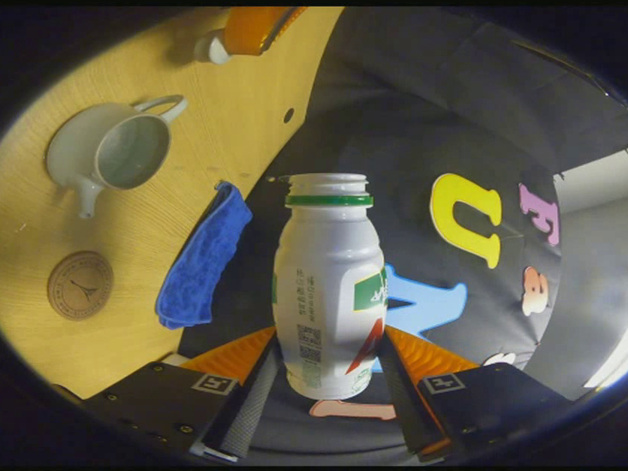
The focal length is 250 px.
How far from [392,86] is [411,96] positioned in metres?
0.069

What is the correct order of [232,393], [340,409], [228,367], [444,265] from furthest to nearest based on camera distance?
[444,265] → [340,409] → [228,367] → [232,393]

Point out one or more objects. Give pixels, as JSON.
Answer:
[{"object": "lid", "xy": [212, 47]}, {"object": "white water bottle", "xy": [327, 282]}, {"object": "teapot", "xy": [105, 154]}]

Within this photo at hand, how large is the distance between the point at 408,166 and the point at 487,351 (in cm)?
60.2

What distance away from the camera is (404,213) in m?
0.564

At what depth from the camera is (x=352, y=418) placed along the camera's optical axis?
1.245ft

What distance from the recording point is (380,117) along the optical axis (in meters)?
0.594

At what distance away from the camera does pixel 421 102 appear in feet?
1.979

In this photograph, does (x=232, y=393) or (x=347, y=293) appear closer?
(x=232, y=393)

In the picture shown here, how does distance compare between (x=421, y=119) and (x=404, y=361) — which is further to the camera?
(x=421, y=119)

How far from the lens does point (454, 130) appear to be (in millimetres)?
579

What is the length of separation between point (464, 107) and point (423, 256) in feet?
1.977

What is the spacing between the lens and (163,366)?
7.1 centimetres

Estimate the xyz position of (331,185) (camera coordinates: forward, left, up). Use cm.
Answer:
(9.7, -0.7, 2.3)

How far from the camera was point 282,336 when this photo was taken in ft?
0.379

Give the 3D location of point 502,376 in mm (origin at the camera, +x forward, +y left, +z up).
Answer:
(57, -72, -58)

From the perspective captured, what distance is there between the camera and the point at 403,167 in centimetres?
56.9

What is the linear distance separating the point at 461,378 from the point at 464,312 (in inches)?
22.29
